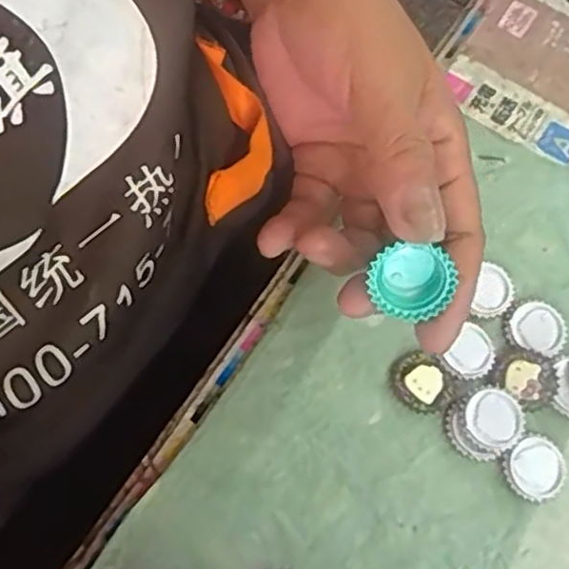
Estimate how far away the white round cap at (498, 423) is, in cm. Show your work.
Edge pixels: (494, 387), (494, 451)
Physical span ≈ 2.8 cm
Apparent span = 451 - 387 = 64 px
Focal length ≈ 690 px
Depth = focal length · physical span / apparent span = 690 · 2.8 / 64 = 30.2 cm
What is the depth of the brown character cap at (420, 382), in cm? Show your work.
Edge pixels: (397, 359), (444, 406)
Physical span ≈ 3.1 cm
Apparent span = √((444 - 397)² + (406 - 359)²) = 66 px
Depth = focal length · physical span / apparent span = 690 · 3.1 / 66 = 32.4 cm
